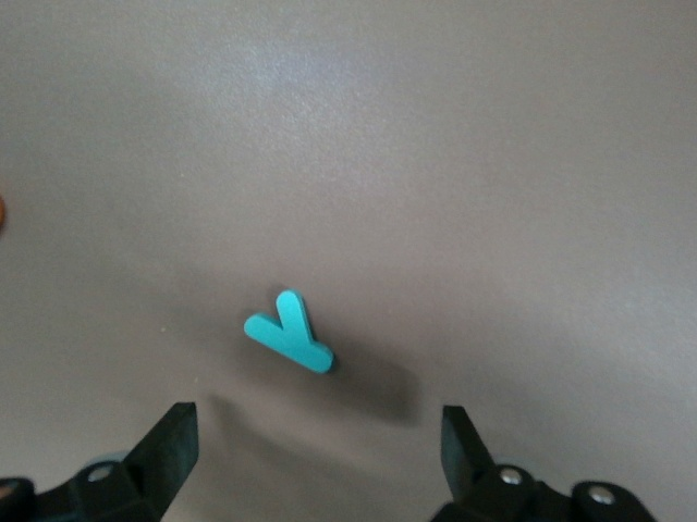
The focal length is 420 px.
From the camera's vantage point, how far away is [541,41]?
15.1cm

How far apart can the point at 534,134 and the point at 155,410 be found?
18.1 cm

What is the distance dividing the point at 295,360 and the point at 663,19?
0.180 m

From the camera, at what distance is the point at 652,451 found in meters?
0.162

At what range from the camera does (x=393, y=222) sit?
15.8cm

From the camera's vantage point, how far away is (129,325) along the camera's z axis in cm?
16.5

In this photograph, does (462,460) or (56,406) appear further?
(56,406)

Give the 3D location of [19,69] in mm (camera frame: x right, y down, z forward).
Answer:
(-126, -73, 158)

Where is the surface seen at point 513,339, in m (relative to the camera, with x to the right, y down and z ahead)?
(0.062, 0.029, 0.160)

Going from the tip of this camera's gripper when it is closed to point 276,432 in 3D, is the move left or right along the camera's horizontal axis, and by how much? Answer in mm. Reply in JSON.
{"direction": "left", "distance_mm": 19}

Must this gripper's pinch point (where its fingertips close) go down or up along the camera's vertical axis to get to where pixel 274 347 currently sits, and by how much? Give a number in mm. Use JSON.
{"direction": "up", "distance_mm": 28}

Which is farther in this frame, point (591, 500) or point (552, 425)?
point (552, 425)

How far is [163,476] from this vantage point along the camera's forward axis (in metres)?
0.123

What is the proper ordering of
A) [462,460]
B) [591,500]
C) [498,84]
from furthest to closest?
[498,84] → [462,460] → [591,500]

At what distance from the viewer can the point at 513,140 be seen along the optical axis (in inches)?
6.06

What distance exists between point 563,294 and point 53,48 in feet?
0.699

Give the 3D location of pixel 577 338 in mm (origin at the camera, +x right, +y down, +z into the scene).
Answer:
(86, 29, 159)

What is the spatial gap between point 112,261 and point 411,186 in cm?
11.9

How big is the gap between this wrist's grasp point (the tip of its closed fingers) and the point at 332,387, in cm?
1.1

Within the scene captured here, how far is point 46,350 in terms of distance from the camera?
167mm

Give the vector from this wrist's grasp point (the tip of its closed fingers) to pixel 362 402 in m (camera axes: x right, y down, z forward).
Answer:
(0.015, -0.005, 0.001)

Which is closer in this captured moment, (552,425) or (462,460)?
(462,460)

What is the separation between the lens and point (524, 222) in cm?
15.6

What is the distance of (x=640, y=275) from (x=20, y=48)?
24.8 cm

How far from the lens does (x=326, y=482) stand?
0.168 meters

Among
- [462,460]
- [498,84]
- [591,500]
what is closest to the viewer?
[591,500]

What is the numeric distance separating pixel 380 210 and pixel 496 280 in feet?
0.166
